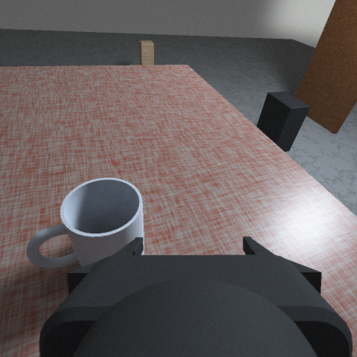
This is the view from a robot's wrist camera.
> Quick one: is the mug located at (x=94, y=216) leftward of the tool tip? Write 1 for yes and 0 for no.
1
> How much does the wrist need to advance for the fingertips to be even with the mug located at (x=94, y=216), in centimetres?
About 11.0 centimetres.
